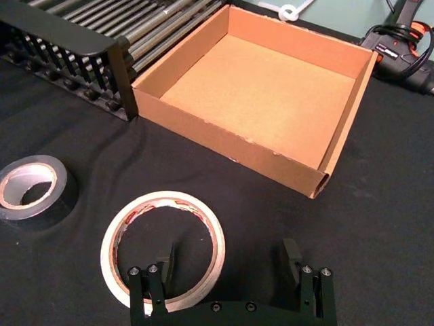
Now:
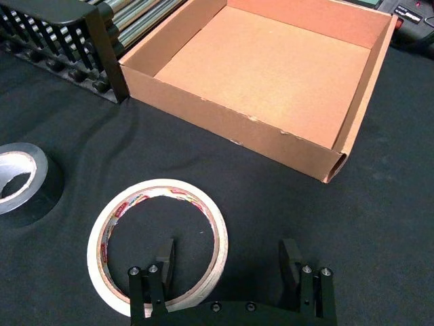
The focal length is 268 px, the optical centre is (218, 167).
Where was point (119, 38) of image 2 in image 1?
[133, 65]
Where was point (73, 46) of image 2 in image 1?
[89, 68]
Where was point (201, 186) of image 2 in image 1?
[202, 198]
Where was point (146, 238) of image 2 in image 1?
[153, 243]
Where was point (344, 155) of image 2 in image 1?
[327, 175]
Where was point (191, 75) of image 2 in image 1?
[194, 98]
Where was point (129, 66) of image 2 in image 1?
[140, 89]
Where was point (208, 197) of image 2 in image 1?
[208, 208]
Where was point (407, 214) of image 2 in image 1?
[381, 228]
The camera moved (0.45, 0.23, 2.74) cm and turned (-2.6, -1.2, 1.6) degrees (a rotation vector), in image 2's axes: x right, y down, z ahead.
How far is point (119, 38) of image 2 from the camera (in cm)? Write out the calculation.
In image 1: (133, 65)
Lens distortion: small
With the camera's turn undone = (133, 65) rotated by (2.6, 1.2, -1.6) degrees = (135, 54)
Shift in x = 135 − 119 = 16 px
Pixels from centre = 135 − 218 = -83 px
Depth = (focal length × move right − pixels from centre × move ahead) ÷ shift = (268 × 0.45 − (-83) × 2.74) ÷ 16 = (120.6 − (-227.42)) ÷ 16 = 348.02 ÷ 16 = 21.8 cm
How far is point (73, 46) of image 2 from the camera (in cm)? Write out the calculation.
In image 1: (89, 68)
Lens distortion: small
With the camera's turn undone = (89, 68) rotated by (2.6, 1.2, -1.6) degrees = (91, 59)
Shift in x = 91 − 73 = 18 px
Pixels from centre = 91 − 218 = -127 px
Depth = (focal length × move right − pixels from centre × move ahead) ÷ shift = (268 × 0.45 − (-127) × 2.74) ÷ 18 = (120.6 − (-347.98)) ÷ 18 = 468.58 ÷ 18 = 26.0 cm
